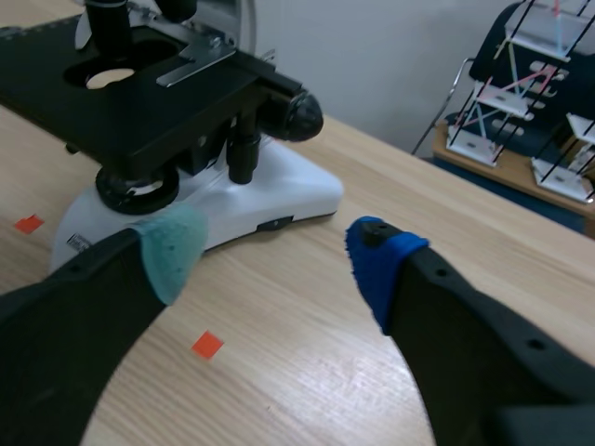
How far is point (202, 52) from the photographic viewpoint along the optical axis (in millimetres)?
243

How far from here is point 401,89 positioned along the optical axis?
4.357 feet

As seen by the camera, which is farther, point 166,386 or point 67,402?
point 166,386

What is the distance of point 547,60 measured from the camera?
0.98 m

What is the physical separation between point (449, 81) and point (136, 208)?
50.77 inches

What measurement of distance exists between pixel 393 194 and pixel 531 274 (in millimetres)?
192

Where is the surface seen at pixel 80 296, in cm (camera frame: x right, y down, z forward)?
(-5.2, 1.8, 8.4)

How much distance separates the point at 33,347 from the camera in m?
0.07

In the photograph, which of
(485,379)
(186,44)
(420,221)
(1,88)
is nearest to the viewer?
(485,379)

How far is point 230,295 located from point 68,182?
226 millimetres

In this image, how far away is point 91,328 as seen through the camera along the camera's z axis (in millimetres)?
89

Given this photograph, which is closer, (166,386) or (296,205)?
(166,386)

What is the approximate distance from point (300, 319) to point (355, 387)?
0.250 ft

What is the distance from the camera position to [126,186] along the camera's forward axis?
0.29 m

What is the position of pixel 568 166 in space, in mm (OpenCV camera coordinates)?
(790, -162, 1071)

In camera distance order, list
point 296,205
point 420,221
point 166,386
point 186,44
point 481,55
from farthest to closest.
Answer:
point 481,55
point 420,221
point 296,205
point 166,386
point 186,44

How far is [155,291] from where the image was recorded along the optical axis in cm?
11.5

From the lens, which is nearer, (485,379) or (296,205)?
(485,379)

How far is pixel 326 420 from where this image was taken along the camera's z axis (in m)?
0.29

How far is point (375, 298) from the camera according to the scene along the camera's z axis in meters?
0.12

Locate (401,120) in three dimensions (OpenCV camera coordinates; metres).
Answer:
(0.380, -0.393, 1.414)

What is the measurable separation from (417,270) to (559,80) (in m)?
1.20

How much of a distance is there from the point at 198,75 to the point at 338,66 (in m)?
1.18
